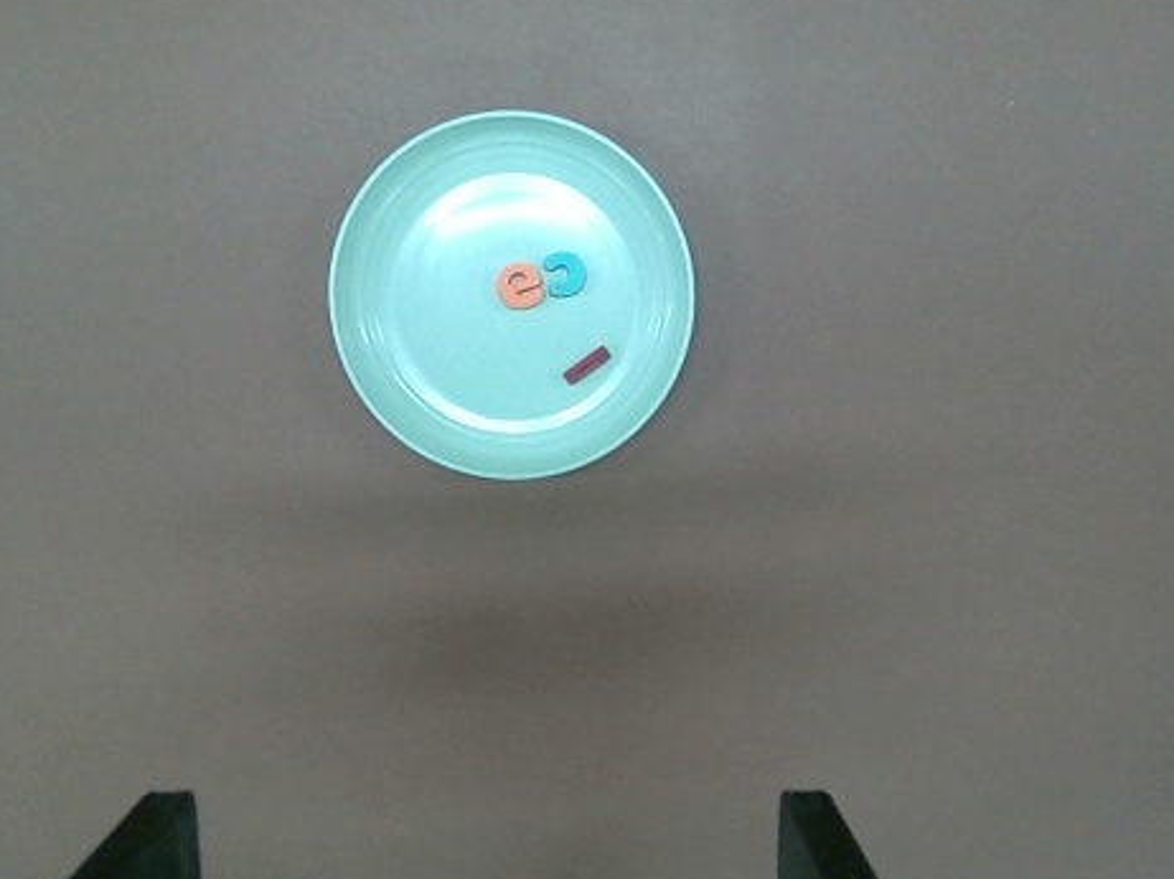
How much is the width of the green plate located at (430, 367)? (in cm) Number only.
19.8
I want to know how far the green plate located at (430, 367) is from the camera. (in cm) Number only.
55.9
